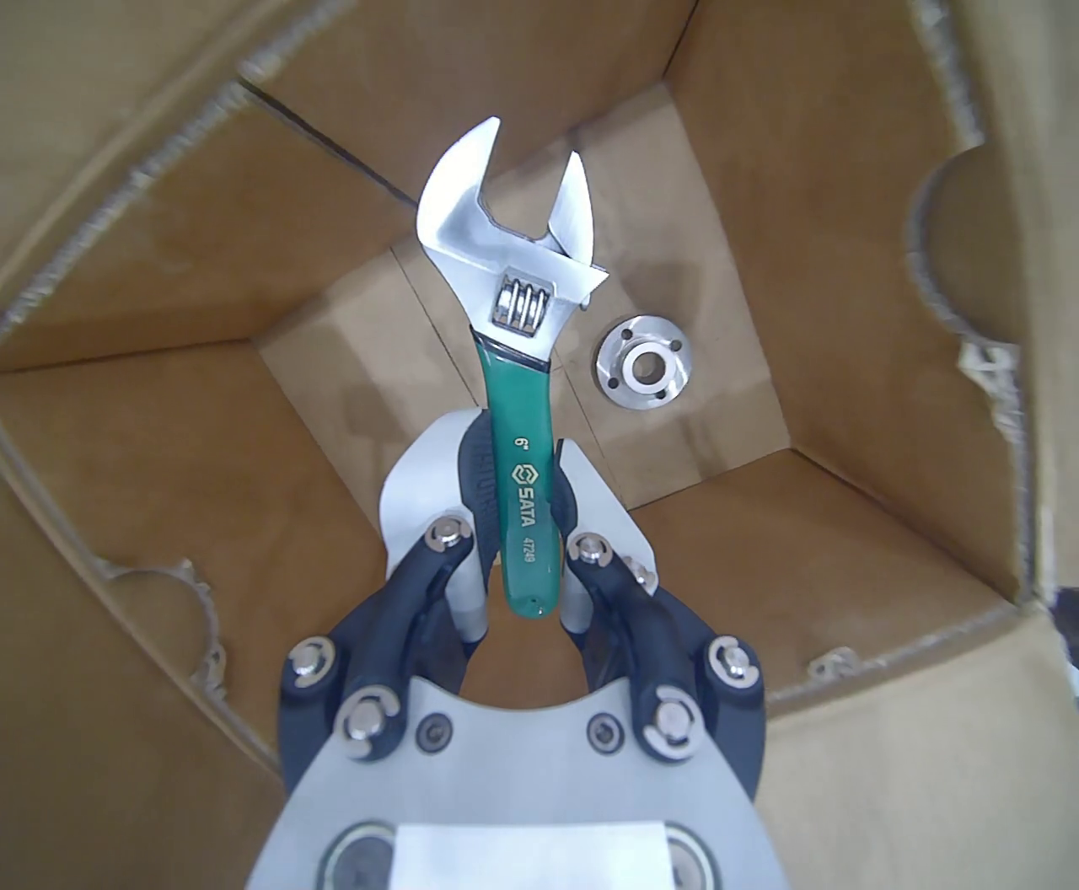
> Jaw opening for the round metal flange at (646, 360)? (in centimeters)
Edge to edge, the round metal flange at (646, 360) spans 5.9 centimeters.
